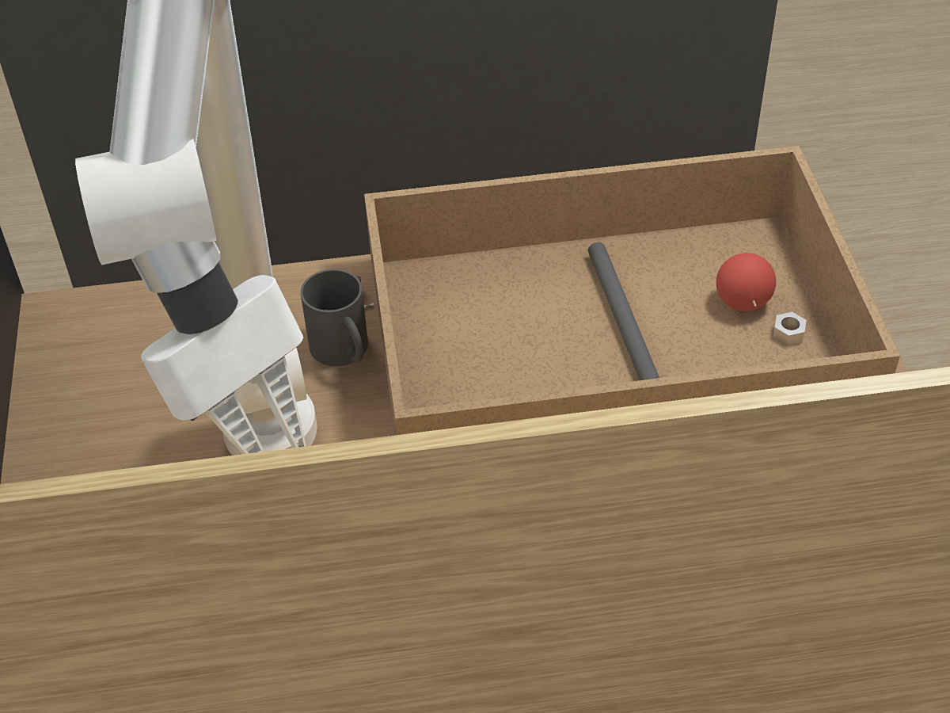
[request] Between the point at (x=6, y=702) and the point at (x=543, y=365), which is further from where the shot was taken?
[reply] the point at (x=543, y=365)
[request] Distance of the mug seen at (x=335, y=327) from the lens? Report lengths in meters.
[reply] 1.78 meters
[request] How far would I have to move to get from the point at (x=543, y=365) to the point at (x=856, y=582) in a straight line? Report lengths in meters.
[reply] 0.52 meters
